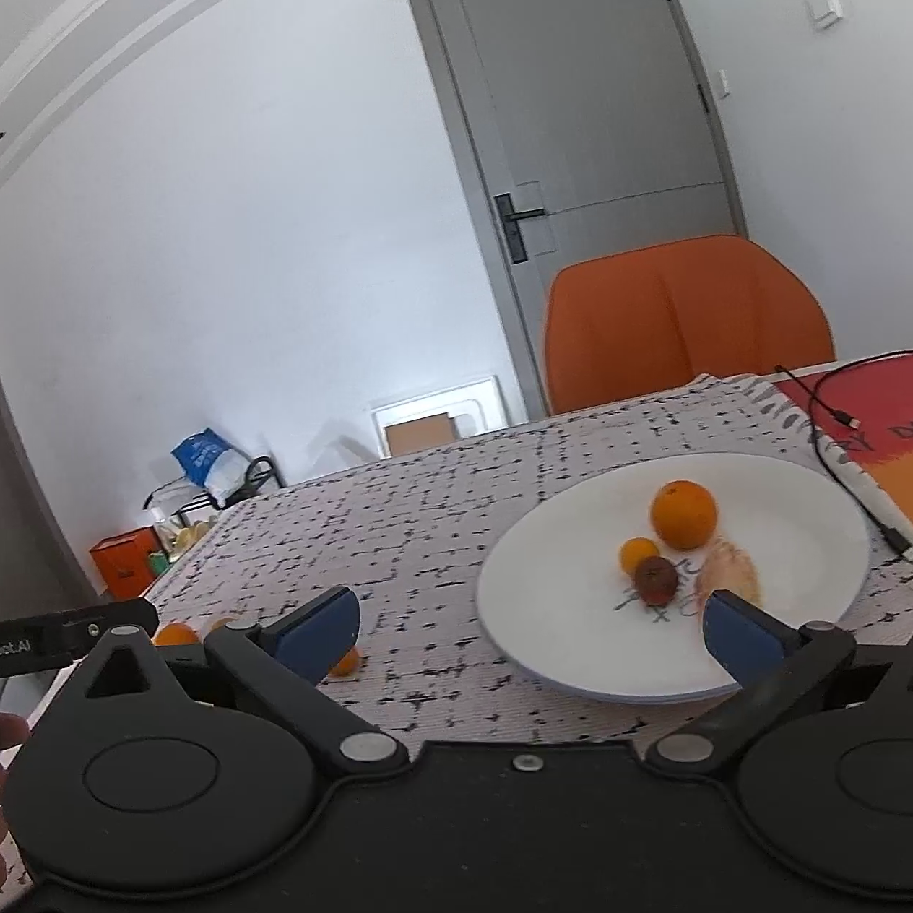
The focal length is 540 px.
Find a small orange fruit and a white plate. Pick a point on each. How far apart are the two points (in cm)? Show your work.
Small orange fruit: pixel (683, 512), depth ≈ 29.9 cm
White plate: pixel (558, 604), depth ≈ 28.9 cm
Difference in the image plane ≈ 8.7 cm
Depth difference = 29.9 - 28.9 = 1.0 cm
Distance = sqrt(difference in the image plane^2 + depth difference^2) = sqrt(8.7^2 + 1.0^2) = 8.8 cm
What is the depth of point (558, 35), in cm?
136.3
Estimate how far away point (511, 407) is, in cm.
185.3
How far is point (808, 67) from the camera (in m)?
0.835
